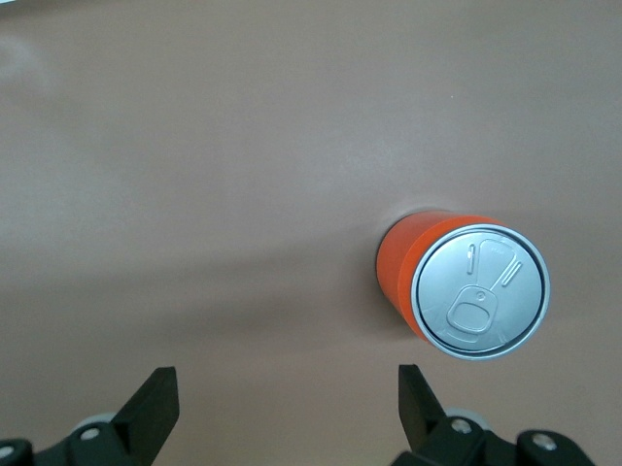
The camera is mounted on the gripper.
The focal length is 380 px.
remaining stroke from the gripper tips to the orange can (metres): 0.28
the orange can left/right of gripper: right
